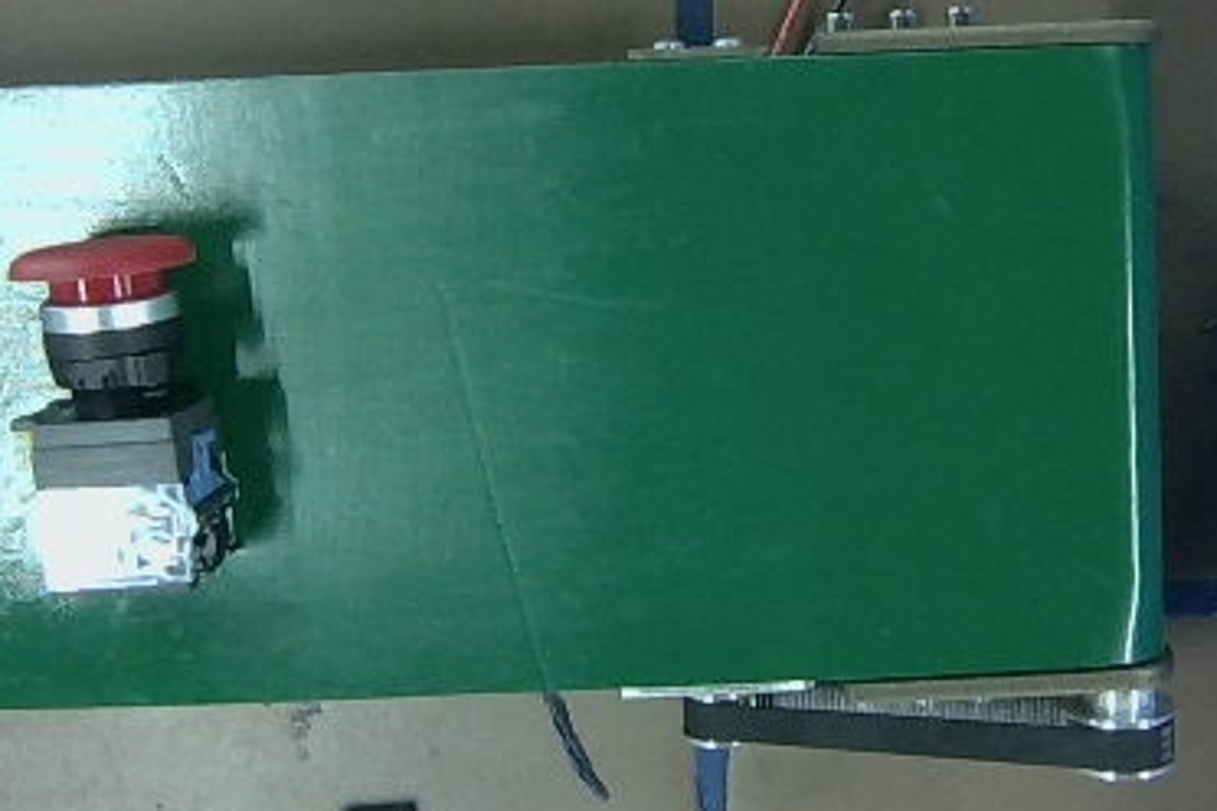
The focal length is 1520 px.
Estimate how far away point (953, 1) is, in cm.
42.5
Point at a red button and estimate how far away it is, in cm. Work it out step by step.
Location: (99, 269)
Edges: (11, 269), (168, 269)
Span in pixels = 168 - 11 = 157 px
Real span ~ 3.7 cm
Depth = focal length * real span / span in pixels = 1520 * 3.7 / 157 = 35.8 cm
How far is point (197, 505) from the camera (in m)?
0.35
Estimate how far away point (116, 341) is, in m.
0.35
